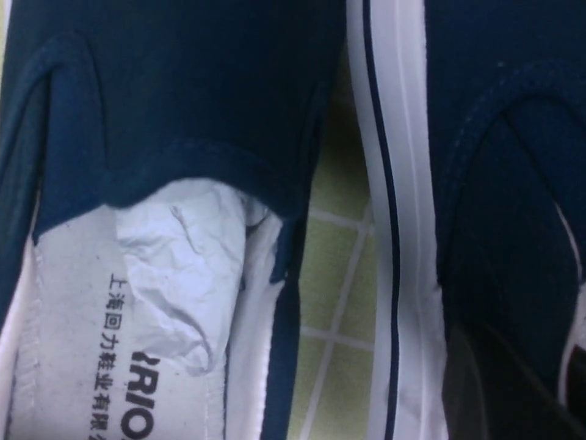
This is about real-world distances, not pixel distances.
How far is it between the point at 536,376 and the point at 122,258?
0.348 feet

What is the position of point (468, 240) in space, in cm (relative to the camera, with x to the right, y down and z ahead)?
(4.2, 0.5, 13.2)

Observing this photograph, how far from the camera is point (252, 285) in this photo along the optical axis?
0.14 meters

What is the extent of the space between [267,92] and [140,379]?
93 mm

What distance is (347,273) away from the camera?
0.19m

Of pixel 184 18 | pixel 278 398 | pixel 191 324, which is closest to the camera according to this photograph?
pixel 184 18

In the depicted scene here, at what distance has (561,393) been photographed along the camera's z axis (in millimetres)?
94

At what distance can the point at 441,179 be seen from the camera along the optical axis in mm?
137

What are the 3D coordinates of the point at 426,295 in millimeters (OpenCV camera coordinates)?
(34, 19, 141)

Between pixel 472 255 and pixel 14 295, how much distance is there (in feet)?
0.33

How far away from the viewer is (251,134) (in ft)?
0.31

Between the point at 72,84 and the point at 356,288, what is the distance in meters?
0.12

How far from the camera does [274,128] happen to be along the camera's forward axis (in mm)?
101

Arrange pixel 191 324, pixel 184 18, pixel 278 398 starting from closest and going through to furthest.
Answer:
pixel 184 18 < pixel 278 398 < pixel 191 324

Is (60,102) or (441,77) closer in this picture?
(60,102)

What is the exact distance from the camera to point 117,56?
0.10m

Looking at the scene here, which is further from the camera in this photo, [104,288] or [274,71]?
[104,288]

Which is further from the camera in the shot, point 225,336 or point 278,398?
point 225,336

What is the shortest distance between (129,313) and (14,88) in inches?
2.53

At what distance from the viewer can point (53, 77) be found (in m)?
0.12

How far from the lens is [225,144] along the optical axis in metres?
0.09

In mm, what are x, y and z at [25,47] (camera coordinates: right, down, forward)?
(-60, -39, 124)
